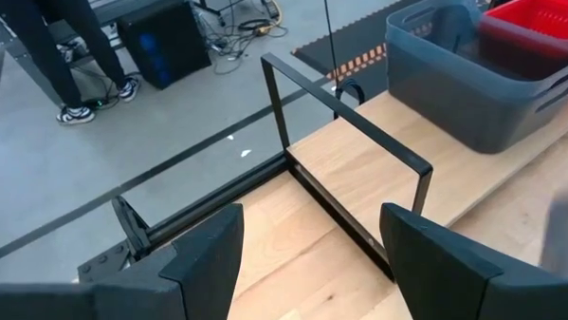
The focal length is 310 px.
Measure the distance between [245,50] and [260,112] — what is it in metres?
0.904

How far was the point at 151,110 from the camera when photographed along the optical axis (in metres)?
2.291

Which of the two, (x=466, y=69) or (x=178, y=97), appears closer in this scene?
(x=466, y=69)

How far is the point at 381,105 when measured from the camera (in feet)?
1.449

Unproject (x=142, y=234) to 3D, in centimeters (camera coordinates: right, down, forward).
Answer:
(-18.5, 9.7, 40.0)

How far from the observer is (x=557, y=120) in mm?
372

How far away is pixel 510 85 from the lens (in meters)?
0.278

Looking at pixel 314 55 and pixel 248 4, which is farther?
pixel 248 4

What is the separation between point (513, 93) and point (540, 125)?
120 mm

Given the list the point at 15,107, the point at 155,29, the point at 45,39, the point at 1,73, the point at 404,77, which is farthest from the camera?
the point at 1,73

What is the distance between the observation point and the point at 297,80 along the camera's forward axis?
27.3cm

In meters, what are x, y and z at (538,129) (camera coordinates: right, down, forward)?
(0.307, -0.037, 0.363)

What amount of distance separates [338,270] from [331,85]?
1.875 meters

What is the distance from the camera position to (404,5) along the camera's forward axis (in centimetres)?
275.0

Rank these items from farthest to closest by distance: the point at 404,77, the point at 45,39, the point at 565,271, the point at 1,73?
1. the point at 1,73
2. the point at 45,39
3. the point at 404,77
4. the point at 565,271

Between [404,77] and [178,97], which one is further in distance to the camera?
[178,97]

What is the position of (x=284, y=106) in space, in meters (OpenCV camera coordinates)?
(0.006, -0.351, 2.037)

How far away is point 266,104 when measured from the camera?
2.098 m

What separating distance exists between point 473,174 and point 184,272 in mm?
369

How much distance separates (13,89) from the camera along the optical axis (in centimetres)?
291.6

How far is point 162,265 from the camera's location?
0.062 meters

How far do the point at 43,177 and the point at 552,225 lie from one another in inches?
98.28

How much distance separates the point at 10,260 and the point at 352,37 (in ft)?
8.710
